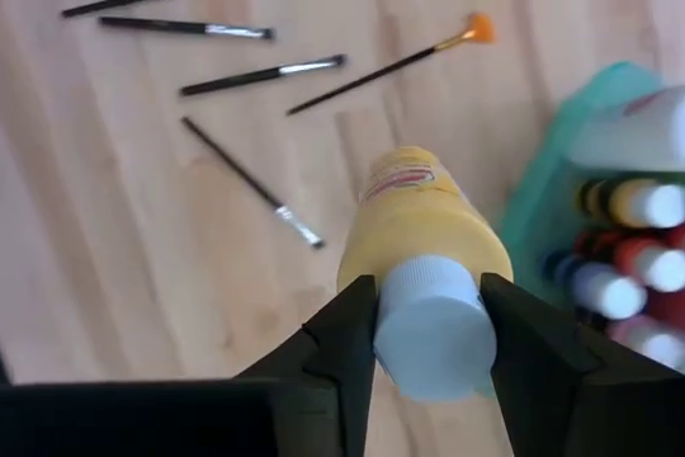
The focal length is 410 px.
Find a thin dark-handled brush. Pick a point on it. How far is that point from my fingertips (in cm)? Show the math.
Where the fingertips would meet: at (438, 295), depth ≈ 10.9 cm
Thin dark-handled brush: at (286, 213), depth ≈ 33.7 cm
Ahead = object depth - fingertip depth = 33.7 - 10.9 = 22.8 cm
Right of the fingertips ≈ -10.3 cm
Down from the fingertips ≈ -2.8 cm
Total distance = √(ahead² + right² + down²) = √(22.8² + (-10.3)² + (-2.8)²) = 25.2 cm
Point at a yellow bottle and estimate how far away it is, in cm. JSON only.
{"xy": [423, 243], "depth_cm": 10.7}
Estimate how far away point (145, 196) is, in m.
0.330
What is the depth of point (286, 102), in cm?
32.9
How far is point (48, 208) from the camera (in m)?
0.326
